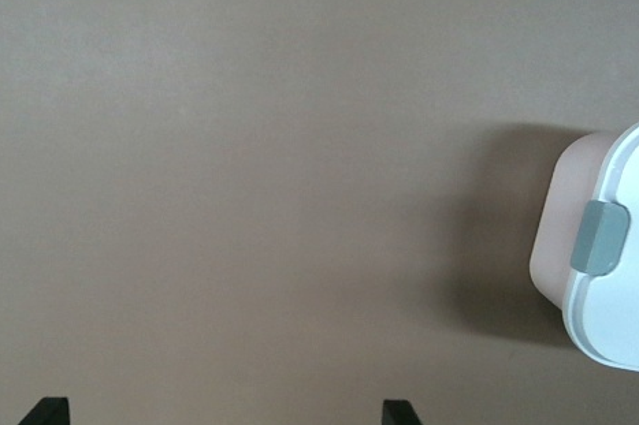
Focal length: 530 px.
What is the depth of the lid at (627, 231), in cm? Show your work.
Real span ≈ 21.4 cm
Opposite edges: (627, 131), (627, 368)
Apparent span = 368 − 131 = 237 px
Depth = focal length × real span / apparent span = 530 × 21.4 / 237 = 47.9 cm
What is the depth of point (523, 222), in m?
0.610
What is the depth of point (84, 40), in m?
0.587
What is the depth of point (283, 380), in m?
0.657
